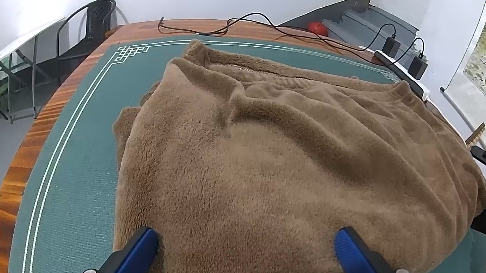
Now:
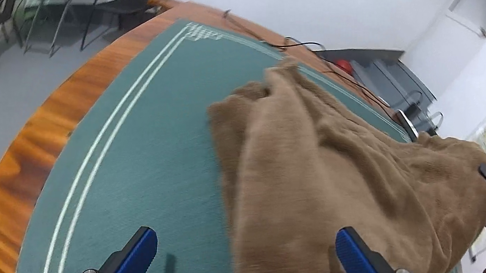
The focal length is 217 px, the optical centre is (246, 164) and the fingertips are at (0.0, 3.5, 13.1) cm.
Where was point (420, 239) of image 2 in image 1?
[407, 205]
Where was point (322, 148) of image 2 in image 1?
[233, 124]
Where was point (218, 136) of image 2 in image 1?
[118, 154]
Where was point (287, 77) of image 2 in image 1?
[184, 63]
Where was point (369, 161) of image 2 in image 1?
[299, 119]
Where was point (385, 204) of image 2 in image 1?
[338, 167]
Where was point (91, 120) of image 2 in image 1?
[35, 176]
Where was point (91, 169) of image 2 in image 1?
[37, 218]
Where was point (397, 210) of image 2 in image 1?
[360, 171]
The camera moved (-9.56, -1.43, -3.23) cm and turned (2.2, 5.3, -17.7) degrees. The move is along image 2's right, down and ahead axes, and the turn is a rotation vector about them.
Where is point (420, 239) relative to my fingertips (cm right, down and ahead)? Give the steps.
In image 1: (407, 205)
Lens distortion: too large to triangulate
Depth ≈ 17.1 cm
Right of the camera ≈ 19.2 cm
Down from the camera ≈ 8.3 cm
From the fingertips = (right, down, depth) − fingertips = (19.2, 8.3, 17.1) − (0.0, 3.5, 13.1) = (19.2, 4.8, 4.0) cm
Between the fingers? no
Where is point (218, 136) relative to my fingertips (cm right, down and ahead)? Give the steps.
In image 1: (118, 154)
Lens distortion: too large to triangulate
Depth ≈ 19.4 cm
Right of the camera = (x − centre x) × depth / focal length = (218 − 246) × 19.4 / 217 = -2.5 cm
Down from the camera = (y − centre y) × depth / focal length = (136 − 164) × 19.4 / 217 = -2.5 cm
From the fingertips = (right, down, depth) − fingertips = (-2.5, -2.5, 19.4) − (0.0, 3.5, 13.1) = (-2.5, -6.0, 6.3) cm
Between the fingers? no
